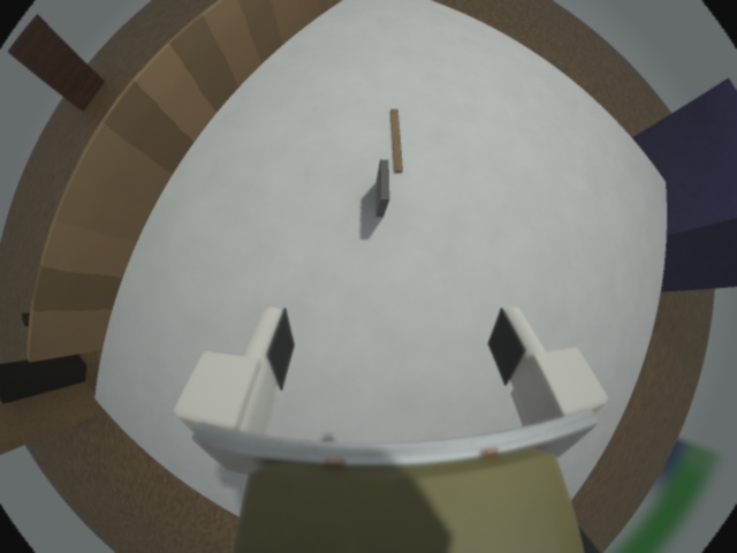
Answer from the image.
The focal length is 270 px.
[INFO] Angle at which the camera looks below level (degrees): 85
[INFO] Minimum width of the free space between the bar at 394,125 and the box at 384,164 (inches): 1.0
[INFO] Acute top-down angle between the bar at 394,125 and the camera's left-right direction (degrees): 89
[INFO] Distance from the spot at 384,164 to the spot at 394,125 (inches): 5.4
